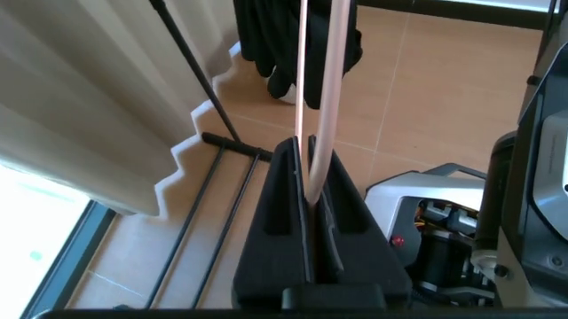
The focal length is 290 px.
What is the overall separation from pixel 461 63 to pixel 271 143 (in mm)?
964

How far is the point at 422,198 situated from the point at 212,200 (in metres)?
0.802

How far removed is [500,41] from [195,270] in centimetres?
171.7

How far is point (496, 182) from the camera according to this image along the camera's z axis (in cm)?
37.8

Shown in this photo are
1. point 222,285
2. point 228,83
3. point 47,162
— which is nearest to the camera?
point 47,162

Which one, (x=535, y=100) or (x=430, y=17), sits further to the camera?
(x=430, y=17)

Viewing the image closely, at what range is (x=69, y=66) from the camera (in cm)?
71.9

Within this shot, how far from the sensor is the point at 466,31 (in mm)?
1402

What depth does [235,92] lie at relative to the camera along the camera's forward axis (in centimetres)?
140.5

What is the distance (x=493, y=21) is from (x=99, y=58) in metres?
1.693

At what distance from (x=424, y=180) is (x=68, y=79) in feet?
3.365

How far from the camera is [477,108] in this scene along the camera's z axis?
1233 millimetres

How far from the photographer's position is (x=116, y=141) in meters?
0.921

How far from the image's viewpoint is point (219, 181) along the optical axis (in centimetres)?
125.6

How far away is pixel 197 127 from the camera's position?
1.361 m

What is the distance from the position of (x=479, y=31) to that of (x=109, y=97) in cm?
162.9

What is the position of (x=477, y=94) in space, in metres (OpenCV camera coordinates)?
(0.859, -0.291, 1.261)

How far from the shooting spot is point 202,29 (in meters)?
1.104

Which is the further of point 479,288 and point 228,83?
point 228,83

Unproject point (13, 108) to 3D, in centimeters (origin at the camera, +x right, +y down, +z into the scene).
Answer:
(-61.9, -12.0, 66.2)

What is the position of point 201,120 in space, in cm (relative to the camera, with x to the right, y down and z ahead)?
(-38.4, -19.2, 137.6)

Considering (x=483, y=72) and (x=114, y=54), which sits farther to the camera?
(x=483, y=72)

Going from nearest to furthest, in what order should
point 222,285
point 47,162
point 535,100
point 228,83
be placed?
point 535,100
point 47,162
point 222,285
point 228,83
